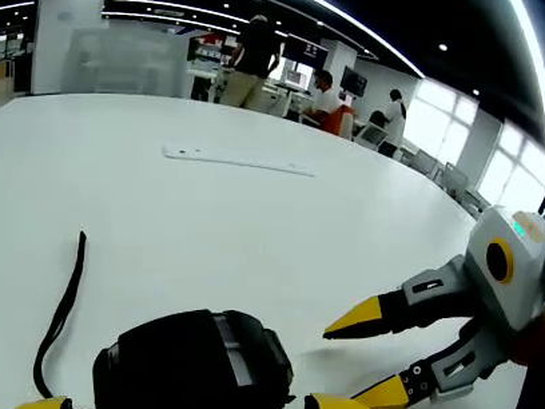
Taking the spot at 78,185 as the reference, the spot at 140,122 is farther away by 278 mm.
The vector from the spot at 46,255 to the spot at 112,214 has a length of 87 mm.
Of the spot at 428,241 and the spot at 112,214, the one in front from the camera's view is the spot at 112,214.
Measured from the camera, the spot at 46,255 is 177 mm away.
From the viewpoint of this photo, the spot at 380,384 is 149 mm away.
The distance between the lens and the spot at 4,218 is 189 mm.
